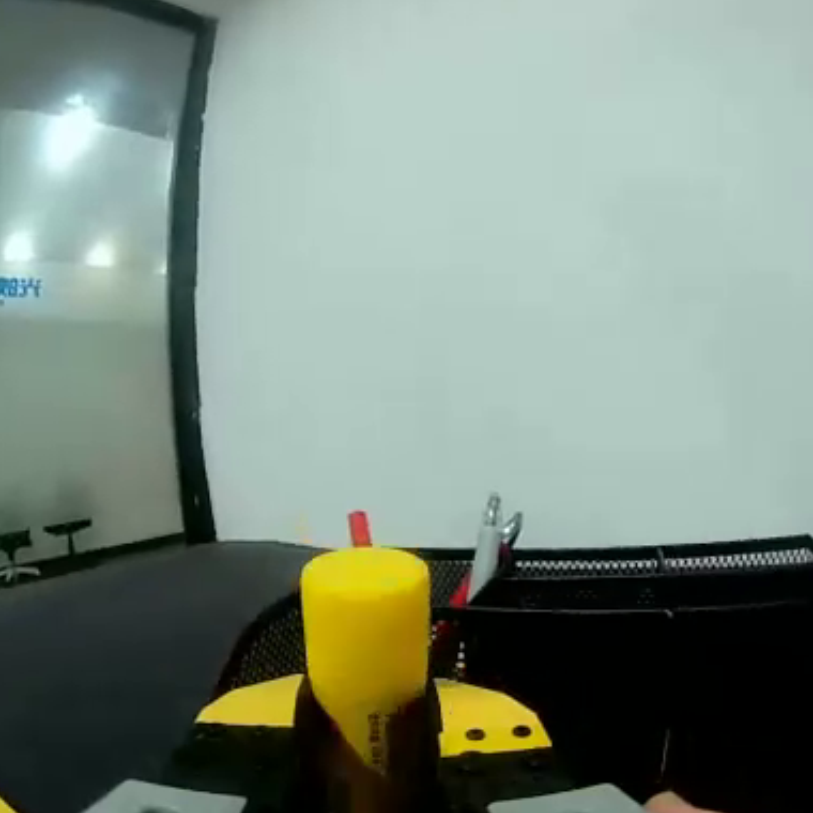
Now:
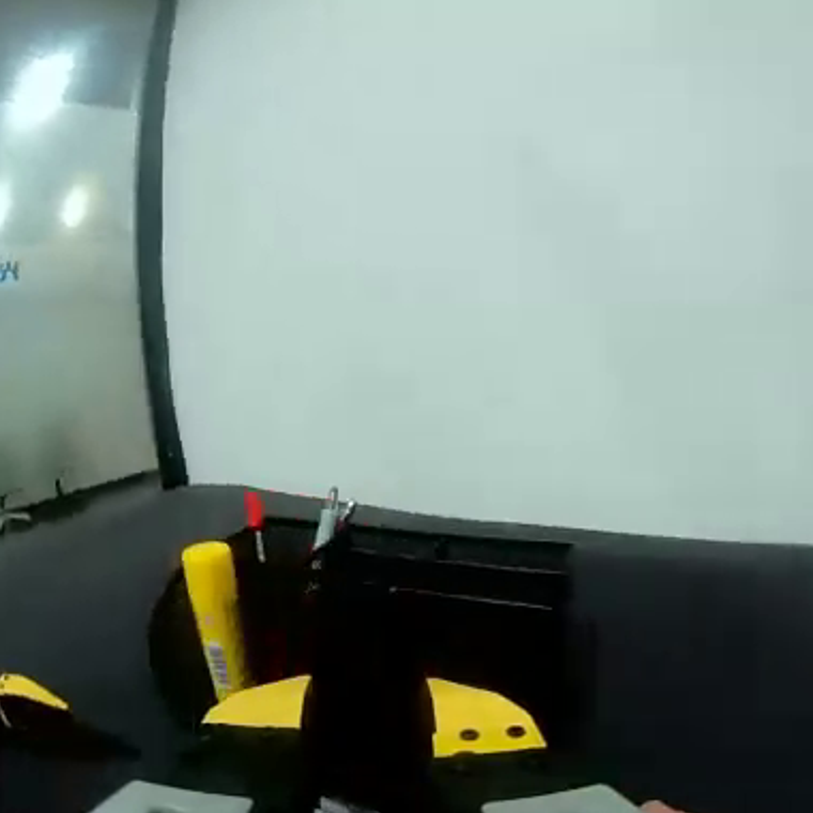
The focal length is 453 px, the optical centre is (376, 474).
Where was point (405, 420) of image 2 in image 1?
[489, 458]
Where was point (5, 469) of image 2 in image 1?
[16, 514]
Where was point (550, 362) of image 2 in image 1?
[657, 380]
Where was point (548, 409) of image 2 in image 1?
[658, 433]
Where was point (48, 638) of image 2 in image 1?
[38, 710]
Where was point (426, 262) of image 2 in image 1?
[509, 277]
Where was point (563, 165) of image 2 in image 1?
[648, 172]
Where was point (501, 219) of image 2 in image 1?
[590, 228]
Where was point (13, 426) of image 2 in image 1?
[22, 461]
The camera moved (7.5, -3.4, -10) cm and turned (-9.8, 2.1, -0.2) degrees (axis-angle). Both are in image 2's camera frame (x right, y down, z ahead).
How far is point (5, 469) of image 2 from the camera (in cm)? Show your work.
In image 1: (16, 514)
Lens distortion: too large to triangulate
Estimated depth ≈ 68.4 cm
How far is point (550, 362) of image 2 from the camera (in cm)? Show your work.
In image 1: (657, 380)
Lens distortion: too large to triangulate
Estimated depth ≈ 48.2 cm
